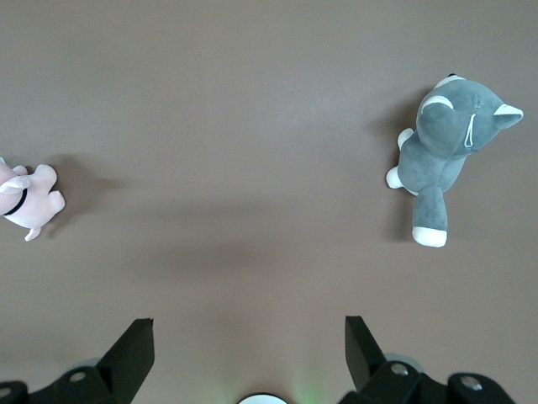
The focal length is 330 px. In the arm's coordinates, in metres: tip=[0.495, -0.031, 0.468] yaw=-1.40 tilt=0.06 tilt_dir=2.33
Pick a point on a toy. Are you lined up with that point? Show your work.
Toy: at (462, 115)
Where the gripper would land: (275, 197)
Error right in the image ≈ 0.267 m
Error up in the image ≈ 0.135 m
Image right, in the arm's axes = (cos(yaw), sin(yaw)) = (cos(-1.40), sin(-1.40)) = (0.170, -0.985)
Image up, in the arm's axes = (-sin(yaw), cos(yaw)) = (0.985, 0.170)
Move = error right × image right + error up × image up = 0.267 × (0.170, -0.985) + 0.135 × (0.985, 0.170) = (0.178, -0.240) m
Target = tip + move = (0.495, -0.031) + (0.178, -0.240) = (0.673, -0.271) m
Length of the move = √(0.178² + (-0.240)²) = 0.299 m
Lined up (within 0.02 m)? 0.299 ≥ 0.02, so no
